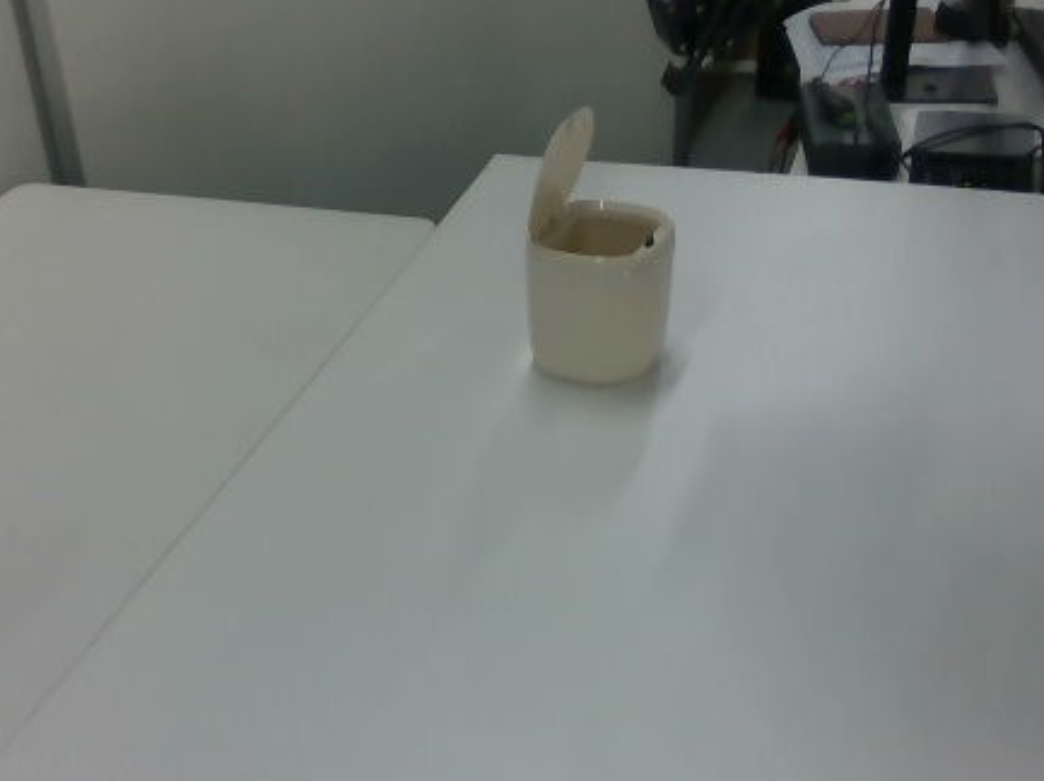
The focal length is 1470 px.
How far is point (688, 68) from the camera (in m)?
1.198
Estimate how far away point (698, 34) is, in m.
1.166
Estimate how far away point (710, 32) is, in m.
1.166
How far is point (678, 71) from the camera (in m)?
1.202
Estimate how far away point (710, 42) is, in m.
1.183
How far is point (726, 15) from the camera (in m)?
1.163
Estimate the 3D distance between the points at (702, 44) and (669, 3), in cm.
6.4
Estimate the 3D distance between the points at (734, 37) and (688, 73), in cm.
4.5
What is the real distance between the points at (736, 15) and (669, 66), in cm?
6.7
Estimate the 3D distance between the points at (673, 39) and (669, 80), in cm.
5.3
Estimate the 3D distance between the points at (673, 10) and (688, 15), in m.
0.045
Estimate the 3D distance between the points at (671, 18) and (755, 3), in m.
0.091
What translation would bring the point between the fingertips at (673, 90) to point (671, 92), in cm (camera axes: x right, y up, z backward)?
-0.3, -0.4, 0.7
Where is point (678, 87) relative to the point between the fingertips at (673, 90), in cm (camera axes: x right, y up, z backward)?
0.1, -0.3, 1.6
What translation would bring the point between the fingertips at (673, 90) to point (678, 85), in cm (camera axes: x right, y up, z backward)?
0.1, -0.1, 1.6
